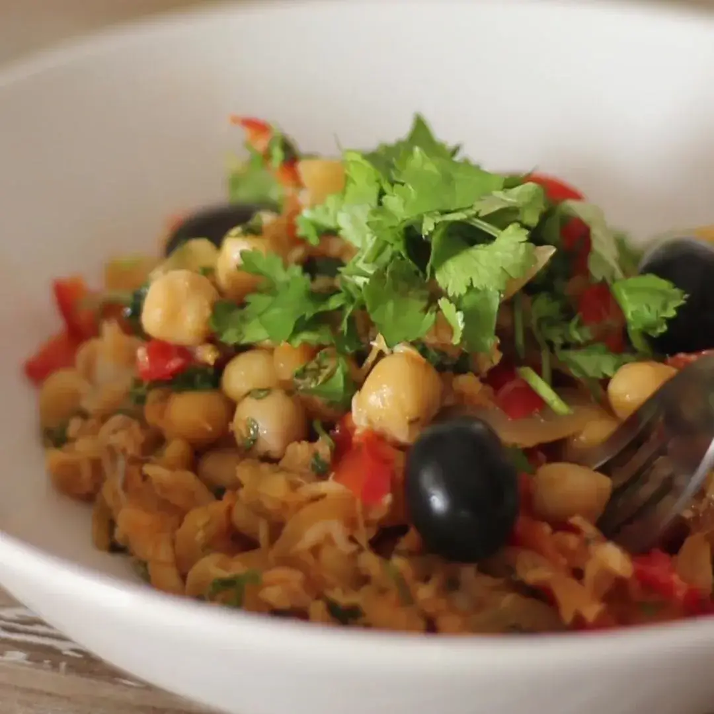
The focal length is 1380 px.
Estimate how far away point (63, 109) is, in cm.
27.4
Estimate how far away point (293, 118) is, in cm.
29.4
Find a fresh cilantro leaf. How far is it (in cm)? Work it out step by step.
Location: (275, 306)
Endpoints: (212, 315), (345, 296)
Span in pixels = sqrt((345 - 212)**2 + (315 - 296)**2) = 134 px
Actual span ~ 2.2 cm
Depth = focal length * actual span / span in pixels = 1380 * 2.2 / 134 = 22.7 cm
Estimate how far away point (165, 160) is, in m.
0.285
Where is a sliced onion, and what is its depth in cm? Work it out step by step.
Location: (538, 422)
Endpoints: (441, 416), (604, 412)
Span in pixels = sqrt((604 - 441)**2 + (416 - 412)**2) = 163 px
Actual span ~ 2.6 cm
Depth = focal length * actual span / span in pixels = 1380 * 2.6 / 163 = 22.0 cm
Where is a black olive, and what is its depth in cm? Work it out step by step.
Location: (462, 490)
Endpoints: (452, 420), (472, 561)
Span in pixels = sqrt((472 - 452)**2 + (561 - 420)**2) = 142 px
Actual span ~ 2.0 cm
Depth = focal length * actual span / span in pixels = 1380 * 2.0 / 142 = 19.4 cm
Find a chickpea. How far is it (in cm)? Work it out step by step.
Location: (398, 396)
Endpoints: (369, 428), (428, 363)
Span in pixels = sqrt((428 - 369)**2 + (428 - 363)**2) = 88 px
Actual span ~ 1.4 cm
Depth = focal length * actual span / span in pixels = 1380 * 1.4 / 88 = 22.0 cm
